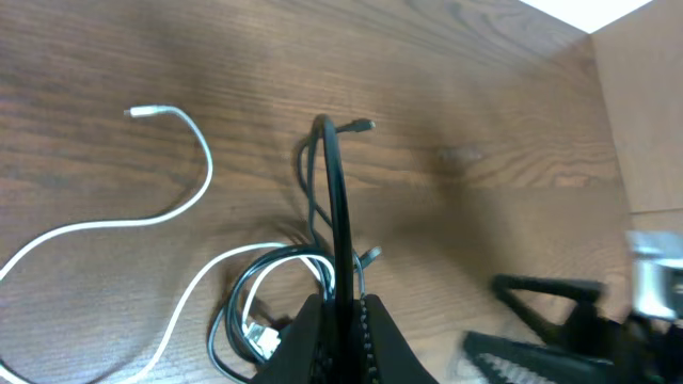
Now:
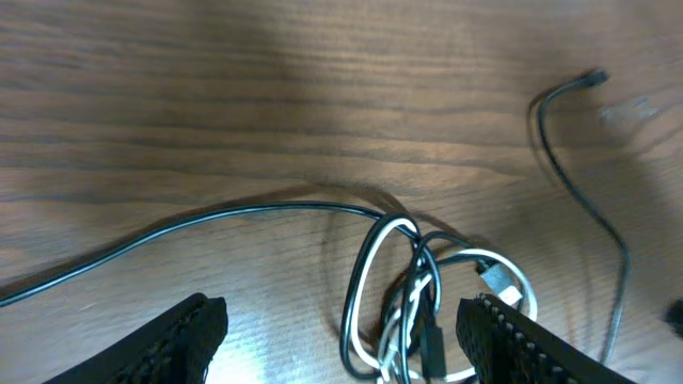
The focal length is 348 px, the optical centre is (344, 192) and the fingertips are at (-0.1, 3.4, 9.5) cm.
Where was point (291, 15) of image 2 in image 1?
[226, 69]
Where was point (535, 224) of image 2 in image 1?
[393, 218]
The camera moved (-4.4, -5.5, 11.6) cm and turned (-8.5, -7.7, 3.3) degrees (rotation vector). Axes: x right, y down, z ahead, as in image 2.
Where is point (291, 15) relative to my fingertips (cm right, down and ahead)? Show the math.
Match in image 1: (226, 69)
Lens distortion: small
Without the rotation = (226, 69) rotated by (8.5, 7.7, -3.3) degrees = (262, 19)
Shift in x = 262 - 291 = -29 px
Pixels from centre = 262 - 344 = -82 px
Depth = (focal length · move right - pixels from centre · move ahead) / shift = (348 · (-4.4) - (-82) · 11.6) / (-29) = (-1531.2 - (-951.2)) / (-29) = -580 / (-29) = 20.0 cm
Right of the camera = (x - centre x) · depth / focal length = (291 - 344) · 20.0 / 348 = -3.0 cm
Down from the camera = (y - centre y) · depth / focal length = (15 - 192) · 20.0 / 348 = -10.2 cm
Offset = (right, down, depth) - fingertips = (-3.0, -10.2, 20.0) - (-0.1, 3.4, 9.5) = (-2.9, -13.6, 10.5) cm
Would closing now pinch that exact spot? no
